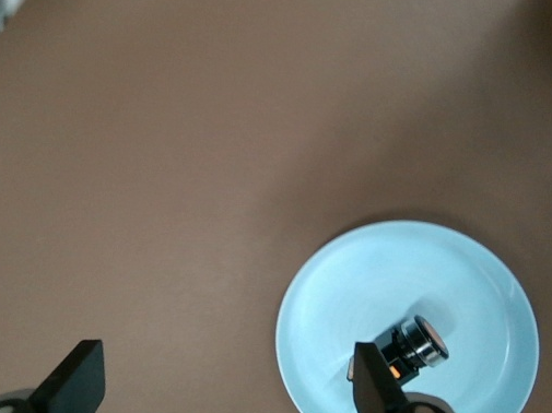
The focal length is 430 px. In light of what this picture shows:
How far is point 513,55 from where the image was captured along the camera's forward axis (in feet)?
1.014

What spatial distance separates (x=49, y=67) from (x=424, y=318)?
36.2 cm

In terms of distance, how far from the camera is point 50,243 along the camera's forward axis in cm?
35.7

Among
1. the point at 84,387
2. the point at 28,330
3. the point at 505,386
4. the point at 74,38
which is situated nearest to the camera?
the point at 84,387

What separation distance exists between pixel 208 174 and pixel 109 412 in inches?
8.91

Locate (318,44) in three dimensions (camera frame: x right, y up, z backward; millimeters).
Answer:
(32, 123, -323)

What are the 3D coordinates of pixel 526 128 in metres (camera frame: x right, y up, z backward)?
(0.180, 0.056, -0.312)

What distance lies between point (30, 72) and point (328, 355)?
1.116ft

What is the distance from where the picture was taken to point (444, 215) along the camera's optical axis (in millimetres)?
322

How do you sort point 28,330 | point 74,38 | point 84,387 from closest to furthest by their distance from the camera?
point 84,387 → point 74,38 → point 28,330

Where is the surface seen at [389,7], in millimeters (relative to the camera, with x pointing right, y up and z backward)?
(84, 148, -316)

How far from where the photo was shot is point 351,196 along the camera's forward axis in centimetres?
32.8

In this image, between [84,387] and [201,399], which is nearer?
[84,387]

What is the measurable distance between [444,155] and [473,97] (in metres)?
0.046

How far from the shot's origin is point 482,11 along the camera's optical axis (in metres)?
0.309

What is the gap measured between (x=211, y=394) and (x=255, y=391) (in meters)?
0.037

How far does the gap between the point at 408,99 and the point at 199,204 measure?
0.179 m

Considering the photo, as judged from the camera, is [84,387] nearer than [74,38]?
Yes

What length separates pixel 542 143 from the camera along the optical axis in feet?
1.021

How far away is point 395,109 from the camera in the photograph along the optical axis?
320 millimetres

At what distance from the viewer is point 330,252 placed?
31.9 cm

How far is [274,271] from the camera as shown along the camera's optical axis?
33.8cm

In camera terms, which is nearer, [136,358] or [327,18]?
[327,18]
